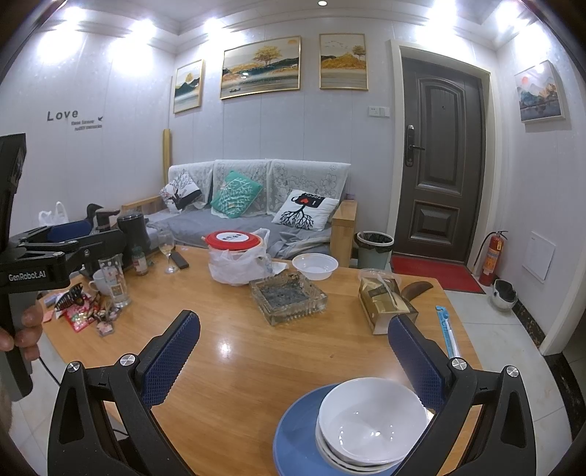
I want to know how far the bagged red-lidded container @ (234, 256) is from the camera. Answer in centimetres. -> 62.8cm
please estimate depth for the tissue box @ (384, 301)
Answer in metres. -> 0.471m
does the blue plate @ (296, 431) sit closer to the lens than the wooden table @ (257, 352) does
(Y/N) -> Y
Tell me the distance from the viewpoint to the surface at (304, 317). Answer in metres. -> 0.530m
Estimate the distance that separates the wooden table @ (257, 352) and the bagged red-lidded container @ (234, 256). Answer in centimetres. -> 29.3cm
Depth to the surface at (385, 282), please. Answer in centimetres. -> 52.1cm
